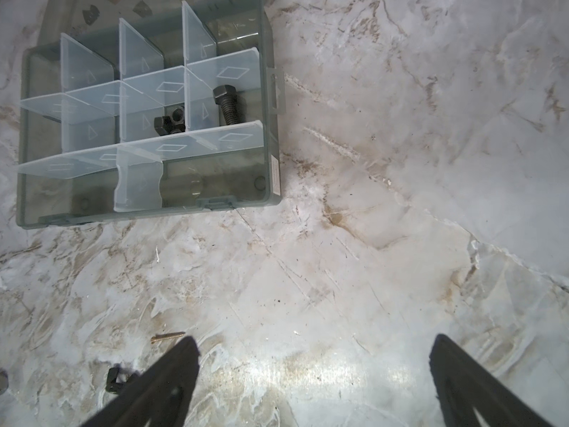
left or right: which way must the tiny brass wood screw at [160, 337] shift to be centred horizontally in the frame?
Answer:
right
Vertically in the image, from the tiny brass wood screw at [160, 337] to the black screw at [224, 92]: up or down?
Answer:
up
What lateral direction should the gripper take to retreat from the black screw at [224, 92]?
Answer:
right
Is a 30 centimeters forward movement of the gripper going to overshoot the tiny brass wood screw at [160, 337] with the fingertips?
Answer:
yep
